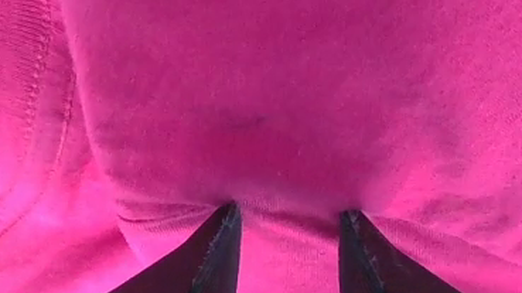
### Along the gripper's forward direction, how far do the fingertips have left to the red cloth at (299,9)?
0.010 m ahead.

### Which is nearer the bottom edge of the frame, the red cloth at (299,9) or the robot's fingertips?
The robot's fingertips are nearer the bottom of the frame than the red cloth at (299,9).

